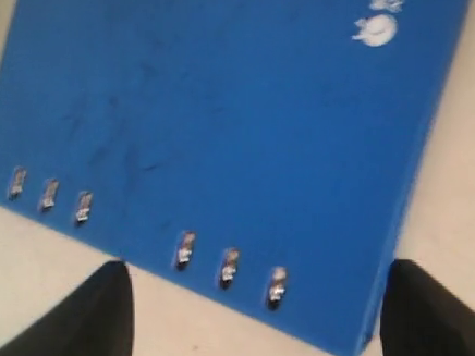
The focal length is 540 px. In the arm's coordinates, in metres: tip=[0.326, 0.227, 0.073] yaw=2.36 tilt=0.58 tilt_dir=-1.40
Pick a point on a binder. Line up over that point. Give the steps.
Binder: at (219, 86)
Spot straight below the gripper: (330, 254)
Error right in the image ~ -0.044 m
Error up in the image ~ 0.052 m
Image right, in the arm's axes = (cos(yaw), sin(yaw)) = (cos(2.36), sin(2.36)) = (-0.710, 0.704)
Image up, in the arm's axes = (-sin(yaw), cos(yaw)) = (-0.704, -0.710)
Move = error right * image right + error up * image up = -0.044 * (-0.710, 0.704) + 0.052 * (-0.704, -0.710) = (-0.005, -0.068) m
New position = tip + move = (0.326, 0.227) + (-0.005, -0.068) = (0.321, 0.159) m
Length of the move = sqrt((-0.005)**2 + (-0.068)**2) = 0.068 m
Lined up before the move (within 0.02 m)? 0.068 >= 0.02, so no
